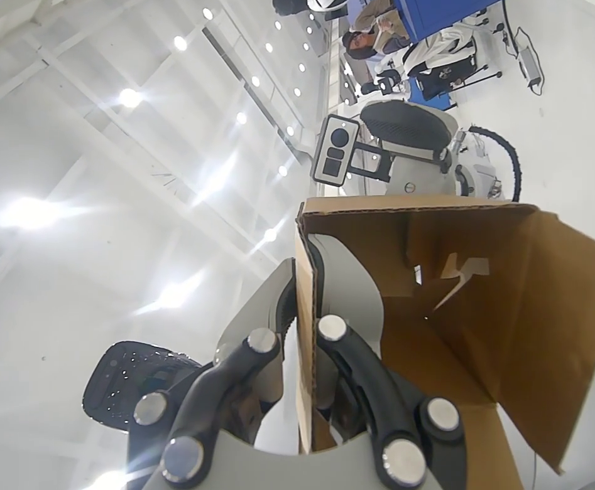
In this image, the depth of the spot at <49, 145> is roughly 3.622 m.
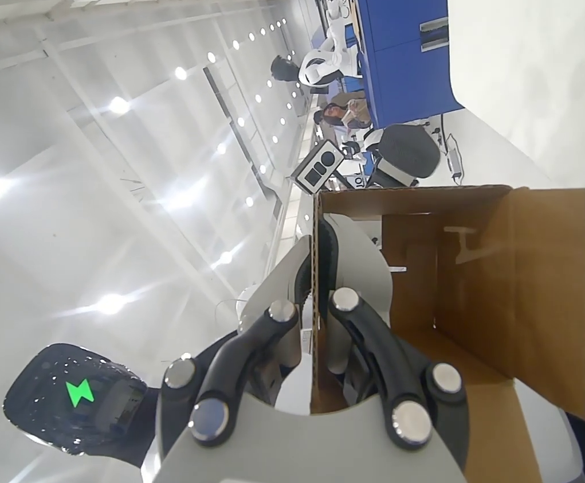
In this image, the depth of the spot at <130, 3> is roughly 4.367 m.
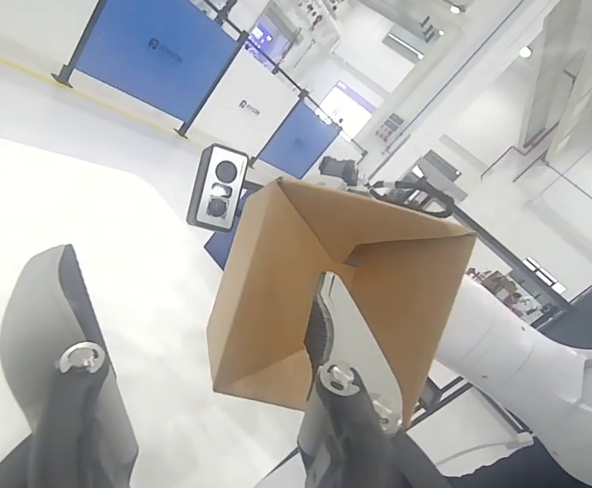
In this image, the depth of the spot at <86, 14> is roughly 2.831 m.
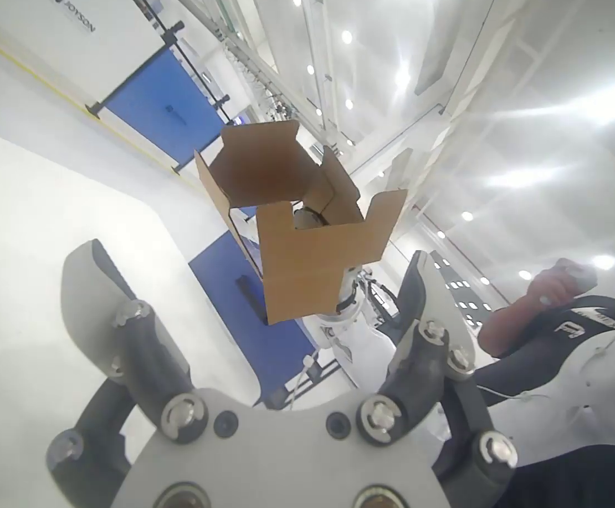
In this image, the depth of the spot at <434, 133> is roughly 5.817 m.
